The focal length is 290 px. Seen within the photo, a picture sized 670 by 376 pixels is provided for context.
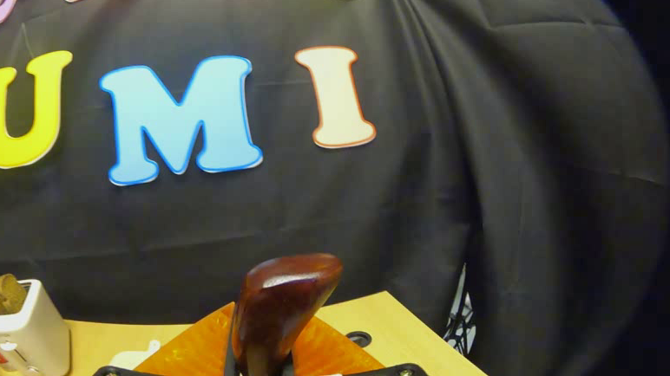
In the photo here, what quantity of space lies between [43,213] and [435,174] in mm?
962

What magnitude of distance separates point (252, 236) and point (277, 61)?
17.96 inches

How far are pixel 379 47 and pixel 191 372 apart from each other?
84.0 cm

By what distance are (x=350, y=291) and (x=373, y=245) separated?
149 mm

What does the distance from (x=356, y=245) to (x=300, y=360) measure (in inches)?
23.95

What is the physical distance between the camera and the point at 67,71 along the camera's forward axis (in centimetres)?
34.5

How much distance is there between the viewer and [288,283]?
6.9 centimetres

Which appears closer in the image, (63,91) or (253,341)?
(253,341)

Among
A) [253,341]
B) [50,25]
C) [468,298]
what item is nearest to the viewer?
[253,341]

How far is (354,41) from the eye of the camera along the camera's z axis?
664 mm

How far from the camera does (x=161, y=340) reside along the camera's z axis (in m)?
0.382

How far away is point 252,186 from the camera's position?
1.878 feet

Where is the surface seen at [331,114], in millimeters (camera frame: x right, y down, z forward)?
(-1, -192, 637)

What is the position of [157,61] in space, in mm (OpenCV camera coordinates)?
(-355, -314, 450)

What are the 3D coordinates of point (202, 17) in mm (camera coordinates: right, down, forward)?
(-271, -456, 483)

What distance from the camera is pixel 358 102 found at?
2.195ft

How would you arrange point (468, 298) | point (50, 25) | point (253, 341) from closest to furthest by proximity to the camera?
point (253, 341) < point (50, 25) < point (468, 298)

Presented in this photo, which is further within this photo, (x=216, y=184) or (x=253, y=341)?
(x=216, y=184)

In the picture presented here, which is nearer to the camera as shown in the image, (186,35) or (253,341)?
(253,341)

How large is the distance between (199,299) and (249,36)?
70.8 centimetres

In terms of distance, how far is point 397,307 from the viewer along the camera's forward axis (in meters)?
0.549

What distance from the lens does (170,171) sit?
1.616ft

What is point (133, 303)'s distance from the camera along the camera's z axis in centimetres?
47.1
